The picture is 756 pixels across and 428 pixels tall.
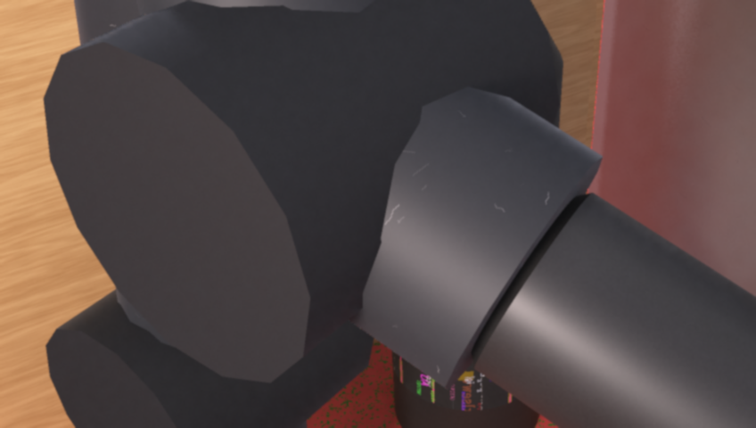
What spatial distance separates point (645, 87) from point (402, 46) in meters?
0.946

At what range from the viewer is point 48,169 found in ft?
1.755

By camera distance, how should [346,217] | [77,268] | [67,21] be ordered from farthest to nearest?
[77,268]
[67,21]
[346,217]

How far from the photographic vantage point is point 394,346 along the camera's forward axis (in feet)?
0.914

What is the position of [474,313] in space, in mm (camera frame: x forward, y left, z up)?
(257, -22, -23)

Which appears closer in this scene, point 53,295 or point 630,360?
point 630,360

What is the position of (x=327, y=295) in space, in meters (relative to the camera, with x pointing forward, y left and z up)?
(0.254, 0.011, -0.019)

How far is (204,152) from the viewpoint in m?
0.246

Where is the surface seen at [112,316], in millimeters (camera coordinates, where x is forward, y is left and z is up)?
(433, 103, -40)

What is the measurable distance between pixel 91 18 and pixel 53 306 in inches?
10.74

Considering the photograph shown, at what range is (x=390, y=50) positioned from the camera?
265mm

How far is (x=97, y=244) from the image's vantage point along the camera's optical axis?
30.5 centimetres

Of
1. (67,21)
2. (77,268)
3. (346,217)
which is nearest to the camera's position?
(346,217)

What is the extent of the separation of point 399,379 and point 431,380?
0.101ft

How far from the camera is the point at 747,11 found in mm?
885

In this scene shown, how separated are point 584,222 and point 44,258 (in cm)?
36.5

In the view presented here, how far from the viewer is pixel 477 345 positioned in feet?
0.903

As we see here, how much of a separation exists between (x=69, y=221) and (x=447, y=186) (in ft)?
1.123

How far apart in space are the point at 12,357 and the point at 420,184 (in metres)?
0.388

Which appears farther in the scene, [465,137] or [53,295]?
[53,295]

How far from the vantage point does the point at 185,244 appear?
272 millimetres

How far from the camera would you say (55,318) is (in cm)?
58.2
